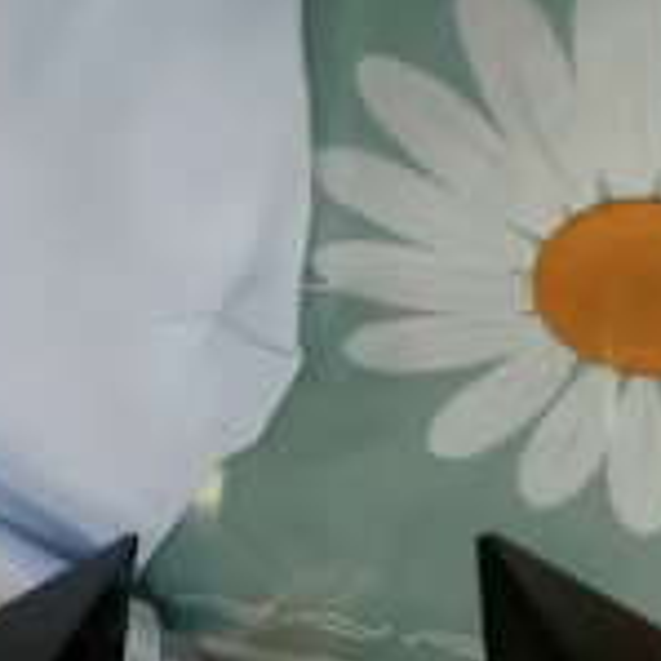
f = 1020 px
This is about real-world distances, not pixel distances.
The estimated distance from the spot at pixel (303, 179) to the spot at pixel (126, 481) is 11.5 centimeters.
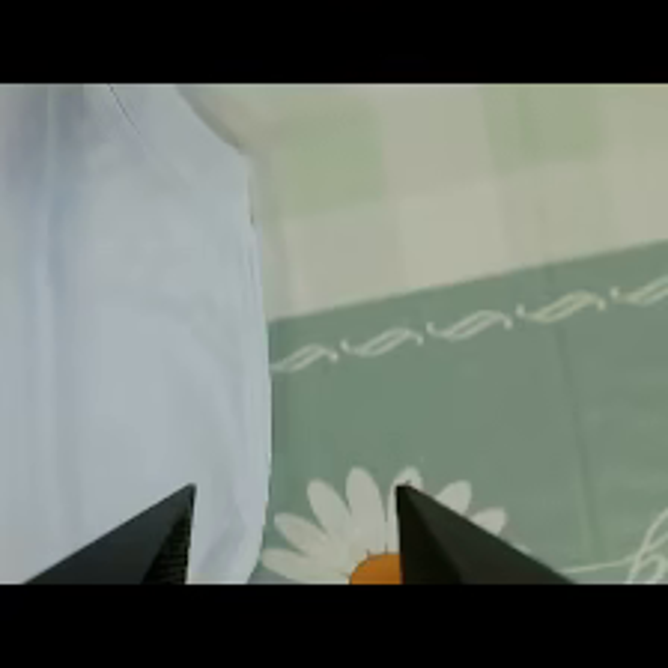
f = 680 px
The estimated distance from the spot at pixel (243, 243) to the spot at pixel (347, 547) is 14.1 centimeters.
